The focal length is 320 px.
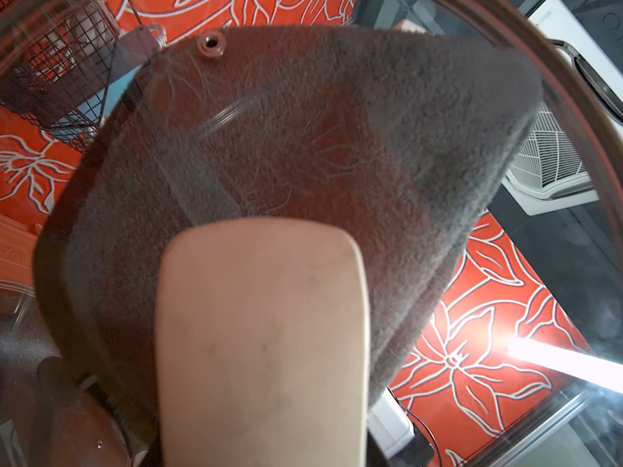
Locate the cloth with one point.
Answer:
(323, 147)

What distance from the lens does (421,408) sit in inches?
32.15

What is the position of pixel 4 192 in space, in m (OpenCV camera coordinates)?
(-0.576, -0.072, 0.529)

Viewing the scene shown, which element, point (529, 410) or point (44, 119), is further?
point (529, 410)

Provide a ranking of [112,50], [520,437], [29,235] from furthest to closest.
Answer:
[520,437] → [29,235] → [112,50]

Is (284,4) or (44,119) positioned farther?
(284,4)

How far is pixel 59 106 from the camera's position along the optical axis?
1.047 feet

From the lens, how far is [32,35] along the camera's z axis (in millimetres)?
112

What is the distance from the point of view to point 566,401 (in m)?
0.820

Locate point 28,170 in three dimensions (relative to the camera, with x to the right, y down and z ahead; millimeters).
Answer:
(-525, -110, 529)

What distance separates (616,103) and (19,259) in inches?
85.41

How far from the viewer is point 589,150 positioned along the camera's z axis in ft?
0.407

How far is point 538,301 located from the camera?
868 millimetres

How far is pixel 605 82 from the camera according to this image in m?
1.583

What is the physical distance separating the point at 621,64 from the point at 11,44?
2131mm

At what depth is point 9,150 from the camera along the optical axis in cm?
47.6

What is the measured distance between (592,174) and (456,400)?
836mm

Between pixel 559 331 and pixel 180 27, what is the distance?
1.026 meters
